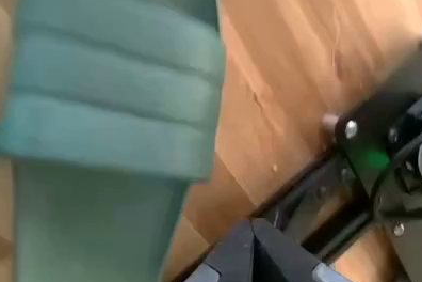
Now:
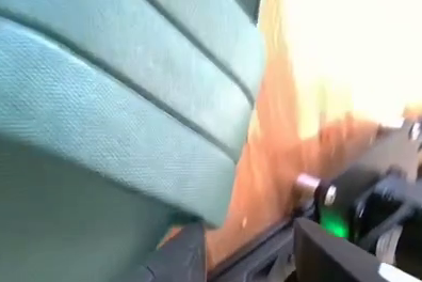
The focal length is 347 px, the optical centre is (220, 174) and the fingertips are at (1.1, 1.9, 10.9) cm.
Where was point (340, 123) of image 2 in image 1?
[362, 52]
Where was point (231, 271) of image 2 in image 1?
[270, 211]
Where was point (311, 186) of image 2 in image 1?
[334, 124]
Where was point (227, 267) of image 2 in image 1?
[267, 208]
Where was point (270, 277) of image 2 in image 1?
[295, 213]
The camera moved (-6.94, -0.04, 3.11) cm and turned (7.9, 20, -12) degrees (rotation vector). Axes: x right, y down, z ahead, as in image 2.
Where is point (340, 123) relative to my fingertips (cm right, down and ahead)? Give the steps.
Same point in image 1: (362, 52)
Lens distortion: small
With the camera's turn undone = (362, 52) rotated by (-7.9, -20, 12) degrees = (247, 128)
Disparity in x = 247 - 340 = -93 px
Pixels from centre = 247 - 220 = 27 px
Depth = (focal length * move right - pixels from centre * move ahead) / disparity = (347 * (-6.94) - 27 * 3.11) / (-93) = (-2408.18 - 83.97) / (-93) = -2492.15 / (-93) = 26.8 cm
Right of the camera = (x - centre x) * depth / focal length = (340 - 220) * 26.8 / 347 = 9.3 cm
Down from the camera = (y - centre y) * depth / focal length = (123 - 174) * 26.8 / 347 = -3.9 cm
Offset = (right, down, depth) - fingertips = (9.3, -3.9, 26.8) - (1.1, 1.9, 10.9) = (8.2, -5.8, 15.9) cm
Would closing now pinch that exact spot? no
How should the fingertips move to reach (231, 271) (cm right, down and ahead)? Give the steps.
Same point in image 1: (270, 211)
Lens distortion: small
With the camera's turn undone = (270, 211) rotated by (-7.9, -20, 12) degrees = (133, 259)
Disparity in x = 133 - 231 = -98 px
Pixels from centre = 133 - 220 = -87 px
Depth = (focal length * move right - pixels from centre * move ahead) / disparity = (347 * (-6.94) - (-87) * 3.11) / (-98) = (-2408.18 - (-270.57)) / (-98) = -2137.61 / (-98) = 21.8 cm
Right of the camera = (x - centre x) * depth / focal length = (231 - 220) * 21.8 / 347 = 0.7 cm
Down from the camera = (y - centre y) * depth / focal length = (271 - 174) * 21.8 / 347 = 6.1 cm
Offset = (right, down, depth) - fingertips = (0.7, 6.1, 21.8) - (1.1, 1.9, 10.9) = (-0.4, 4.2, 10.9) cm
Would closing now pinch that exact spot? no
